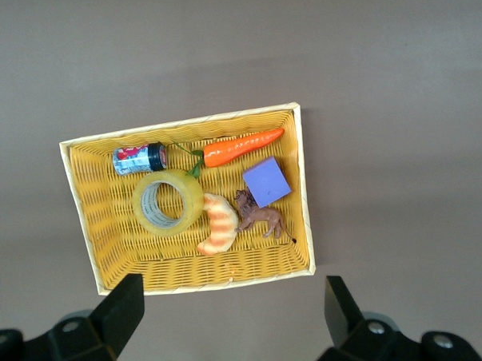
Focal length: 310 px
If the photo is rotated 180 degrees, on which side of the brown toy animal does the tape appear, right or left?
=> right
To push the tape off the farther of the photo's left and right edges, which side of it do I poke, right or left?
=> left
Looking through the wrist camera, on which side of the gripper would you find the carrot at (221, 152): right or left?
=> left
